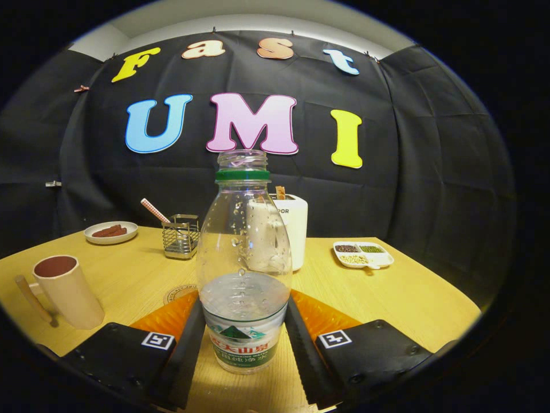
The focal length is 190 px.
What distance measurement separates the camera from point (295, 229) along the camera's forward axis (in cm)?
33.9

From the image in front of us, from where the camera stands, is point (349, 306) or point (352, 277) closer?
point (349, 306)

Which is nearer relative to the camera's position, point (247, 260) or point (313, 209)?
point (247, 260)

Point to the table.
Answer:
[407, 292]

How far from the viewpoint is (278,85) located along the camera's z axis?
633mm

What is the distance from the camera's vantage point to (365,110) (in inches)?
27.09

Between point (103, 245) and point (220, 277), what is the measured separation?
0.537 meters

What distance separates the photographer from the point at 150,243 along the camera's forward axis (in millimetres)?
433

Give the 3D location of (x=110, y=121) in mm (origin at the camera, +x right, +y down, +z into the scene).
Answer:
(-773, -504, 558)

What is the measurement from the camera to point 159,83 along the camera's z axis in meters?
0.569

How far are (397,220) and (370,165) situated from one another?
1.059 feet

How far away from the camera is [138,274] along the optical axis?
262 mm

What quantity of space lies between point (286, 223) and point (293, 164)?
0.400 metres

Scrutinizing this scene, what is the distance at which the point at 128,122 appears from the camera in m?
0.574

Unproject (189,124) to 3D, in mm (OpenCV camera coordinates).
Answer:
(-318, -374, 610)

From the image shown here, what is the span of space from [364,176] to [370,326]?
75.3cm

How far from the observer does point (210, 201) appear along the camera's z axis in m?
0.655

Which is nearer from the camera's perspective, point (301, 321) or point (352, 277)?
point (301, 321)

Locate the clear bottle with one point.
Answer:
(244,269)

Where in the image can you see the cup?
(66, 291)
